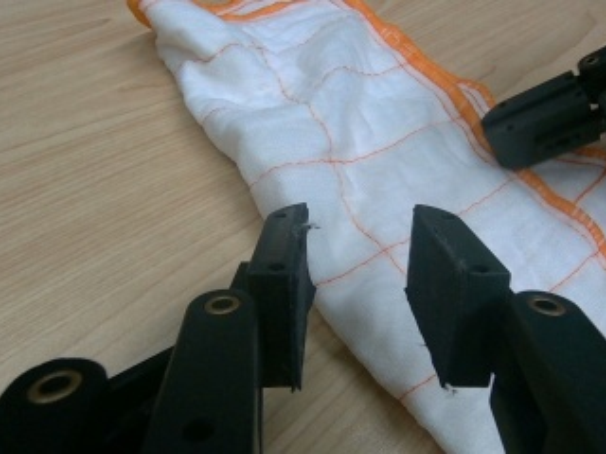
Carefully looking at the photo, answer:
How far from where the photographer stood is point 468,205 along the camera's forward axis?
174mm

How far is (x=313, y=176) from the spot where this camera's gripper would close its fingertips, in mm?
49

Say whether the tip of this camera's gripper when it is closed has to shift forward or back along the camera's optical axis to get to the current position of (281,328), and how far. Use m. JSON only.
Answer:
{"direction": "back", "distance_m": 0.036}

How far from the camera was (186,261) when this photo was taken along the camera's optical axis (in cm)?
15.0

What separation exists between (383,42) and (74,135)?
0.550 feet

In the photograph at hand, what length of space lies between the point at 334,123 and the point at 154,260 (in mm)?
90

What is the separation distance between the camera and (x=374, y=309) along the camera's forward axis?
127mm

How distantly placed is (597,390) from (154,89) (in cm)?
20.4

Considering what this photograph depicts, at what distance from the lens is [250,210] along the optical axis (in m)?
0.165

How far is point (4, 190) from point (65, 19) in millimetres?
118

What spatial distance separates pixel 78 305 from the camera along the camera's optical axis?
0.137 metres

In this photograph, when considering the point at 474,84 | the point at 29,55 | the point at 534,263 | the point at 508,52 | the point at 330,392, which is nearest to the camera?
the point at 330,392

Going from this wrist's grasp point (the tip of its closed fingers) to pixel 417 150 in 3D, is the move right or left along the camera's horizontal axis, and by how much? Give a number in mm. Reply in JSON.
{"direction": "right", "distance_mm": 37}

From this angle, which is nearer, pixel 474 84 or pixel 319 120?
pixel 319 120

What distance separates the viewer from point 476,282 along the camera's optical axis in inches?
2.70

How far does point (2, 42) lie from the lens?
0.683ft

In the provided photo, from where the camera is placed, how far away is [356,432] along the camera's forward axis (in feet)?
0.404

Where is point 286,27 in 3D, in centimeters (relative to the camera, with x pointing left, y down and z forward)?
(0.9, -11.6, 23.8)

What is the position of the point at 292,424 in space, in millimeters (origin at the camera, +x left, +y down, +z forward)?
(3, 59, 123)

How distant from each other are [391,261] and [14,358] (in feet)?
0.399

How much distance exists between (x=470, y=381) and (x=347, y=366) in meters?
0.063

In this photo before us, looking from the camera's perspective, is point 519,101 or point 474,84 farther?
point 474,84

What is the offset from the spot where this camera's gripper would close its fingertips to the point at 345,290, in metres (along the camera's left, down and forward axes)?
(0.002, 0.014, 0.021)

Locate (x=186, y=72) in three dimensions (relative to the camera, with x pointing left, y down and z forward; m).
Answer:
(0.052, -0.069, 0.185)

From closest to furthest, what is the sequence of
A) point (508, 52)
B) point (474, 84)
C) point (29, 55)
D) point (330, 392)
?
point (330, 392)
point (29, 55)
point (474, 84)
point (508, 52)

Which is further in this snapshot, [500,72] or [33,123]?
[500,72]

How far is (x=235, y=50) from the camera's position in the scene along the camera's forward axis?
18.9 cm
